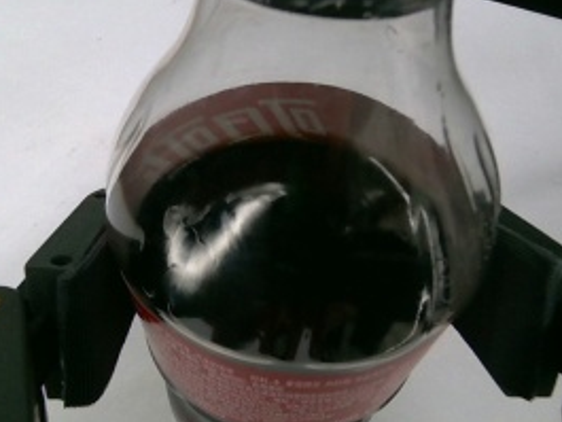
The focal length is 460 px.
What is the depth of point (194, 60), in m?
0.067
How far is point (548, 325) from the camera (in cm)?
7.4
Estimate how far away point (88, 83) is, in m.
0.300
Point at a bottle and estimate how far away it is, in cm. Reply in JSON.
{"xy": [304, 202], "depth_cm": 6.2}
